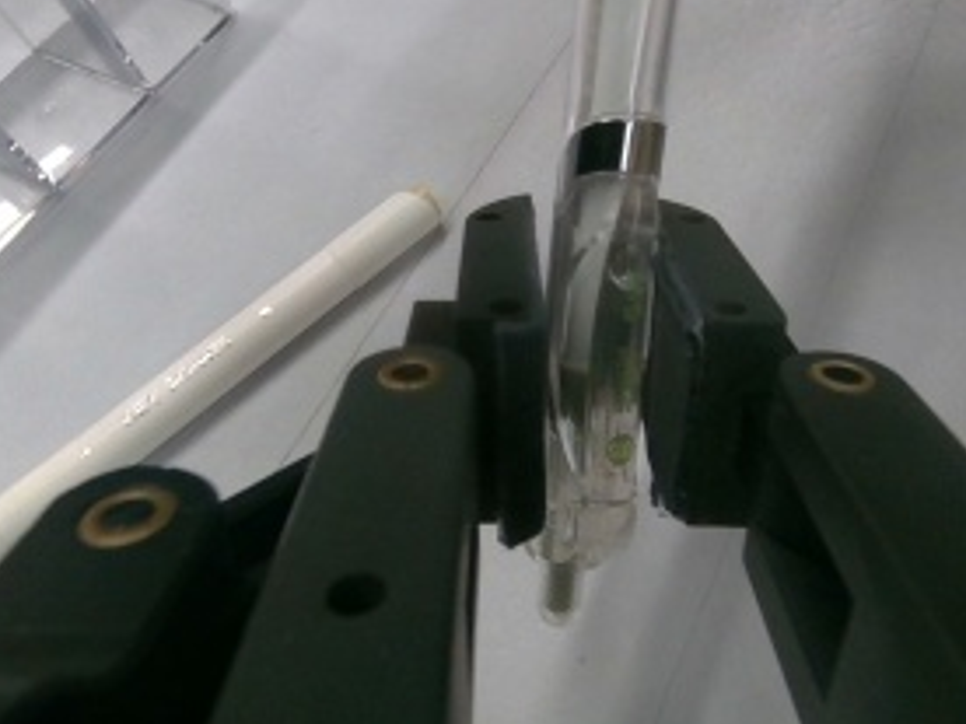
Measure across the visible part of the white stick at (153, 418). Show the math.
Real size ≈ 1.2 cm
Opposite edges: (133, 392), (167, 436)
Apparent size = sqrt((167 - 133)^2 + (436 - 392)^2) = 56 px
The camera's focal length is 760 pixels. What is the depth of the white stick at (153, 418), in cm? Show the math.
Distance from the camera = focal length * real size / apparent size = 760 * 1.2 / 56 = 16.3 cm
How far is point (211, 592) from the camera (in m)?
0.061
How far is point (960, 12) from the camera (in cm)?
20.7
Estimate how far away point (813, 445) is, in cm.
7.1
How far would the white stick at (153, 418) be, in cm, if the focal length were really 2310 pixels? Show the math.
Distance from the camera = focal length * real size / apparent size = 2310 * 1.2 / 56 = 49.5 cm
